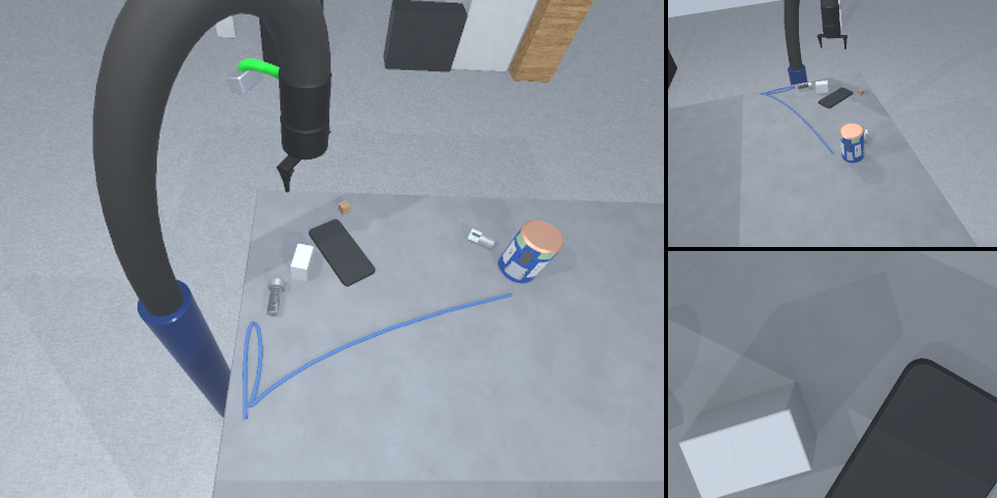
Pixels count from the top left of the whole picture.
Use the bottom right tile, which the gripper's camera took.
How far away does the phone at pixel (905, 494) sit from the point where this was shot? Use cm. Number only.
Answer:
33.4
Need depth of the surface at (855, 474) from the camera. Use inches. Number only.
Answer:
13.1
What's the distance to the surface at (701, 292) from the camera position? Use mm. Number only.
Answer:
317
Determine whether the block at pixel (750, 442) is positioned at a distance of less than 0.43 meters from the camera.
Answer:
Yes
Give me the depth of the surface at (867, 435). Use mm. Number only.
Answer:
327
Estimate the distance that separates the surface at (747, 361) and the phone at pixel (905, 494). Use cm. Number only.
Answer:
10.6
